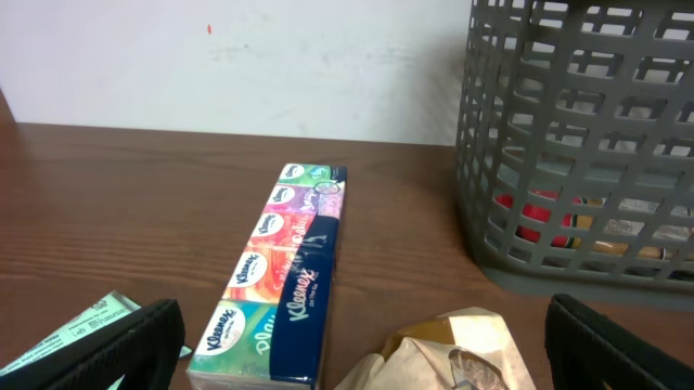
Operator: Hey, is the long Kleenex pack within 6 centimetres of your fingertips right now?
Options: No | Yes
Robot: No
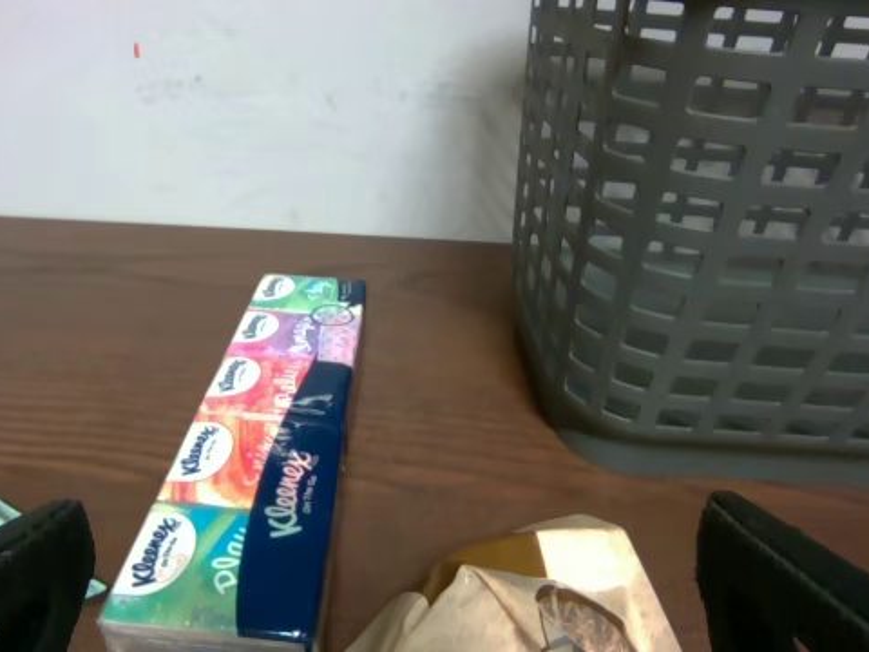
Operator: Hey, is the long Kleenex pack within 7.2 centimetres of your fingertips right now?
Options: No | Yes
Robot: No
